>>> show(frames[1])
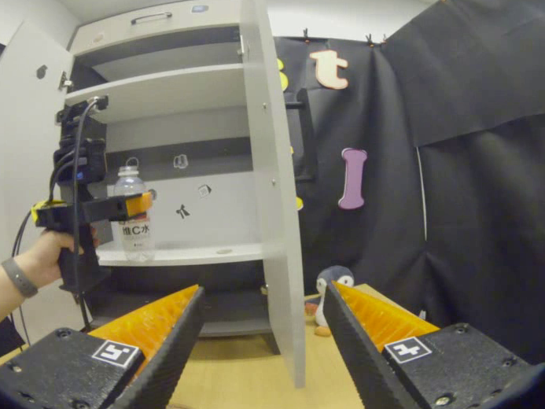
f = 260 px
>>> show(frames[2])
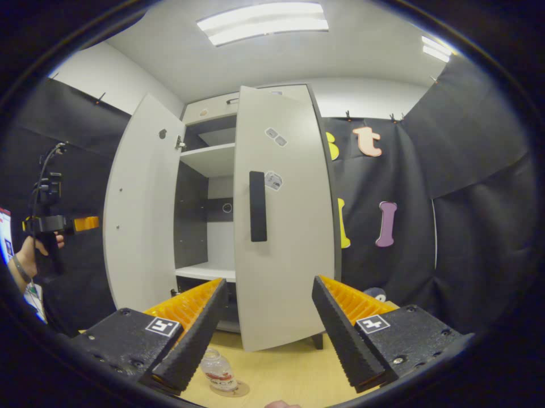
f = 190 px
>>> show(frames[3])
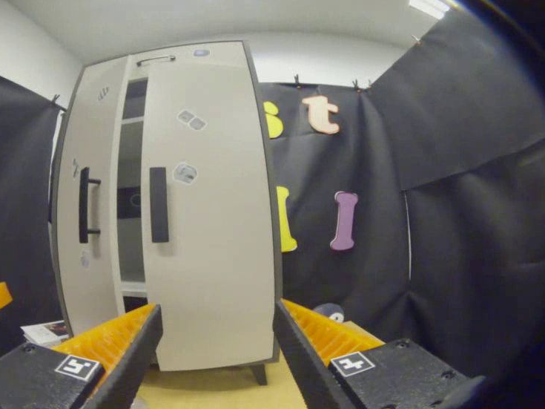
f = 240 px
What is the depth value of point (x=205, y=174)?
about 18.7 inches
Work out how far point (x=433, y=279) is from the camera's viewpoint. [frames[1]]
about 40.3 inches
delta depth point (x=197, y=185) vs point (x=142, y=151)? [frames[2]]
about 14.2 inches
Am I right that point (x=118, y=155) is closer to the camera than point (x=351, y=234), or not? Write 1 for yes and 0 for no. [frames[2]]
1
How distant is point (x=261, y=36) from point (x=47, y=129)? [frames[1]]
about 20.5 inches
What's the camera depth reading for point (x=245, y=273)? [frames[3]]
about 18.5 inches
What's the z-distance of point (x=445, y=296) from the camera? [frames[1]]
about 36.6 inches
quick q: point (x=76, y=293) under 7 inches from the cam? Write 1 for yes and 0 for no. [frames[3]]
0
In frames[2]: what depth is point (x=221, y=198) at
about 33.4 inches
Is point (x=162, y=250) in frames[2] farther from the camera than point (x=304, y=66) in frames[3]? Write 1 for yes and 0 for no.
0
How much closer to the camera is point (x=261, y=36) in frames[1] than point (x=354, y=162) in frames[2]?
31.8 inches
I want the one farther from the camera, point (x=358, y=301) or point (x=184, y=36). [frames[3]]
point (x=184, y=36)
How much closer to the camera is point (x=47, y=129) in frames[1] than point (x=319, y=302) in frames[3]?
27.7 inches
